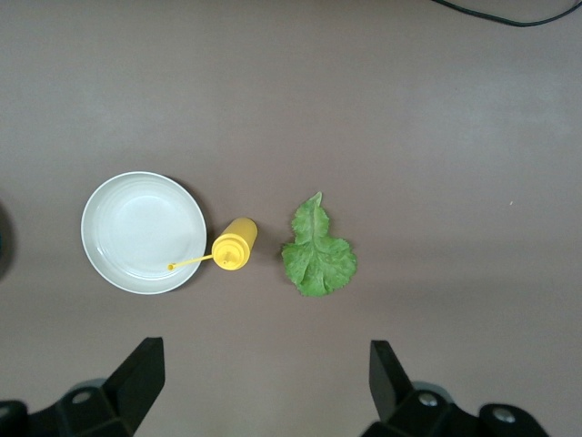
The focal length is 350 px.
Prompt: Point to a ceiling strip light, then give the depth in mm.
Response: Can't see any ceiling strip light.

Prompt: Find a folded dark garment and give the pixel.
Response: Can't see any folded dark garment.

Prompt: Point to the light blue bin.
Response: Can't see any light blue bin.

Prompt: Do you have the lettuce in sight?
Response: Yes.

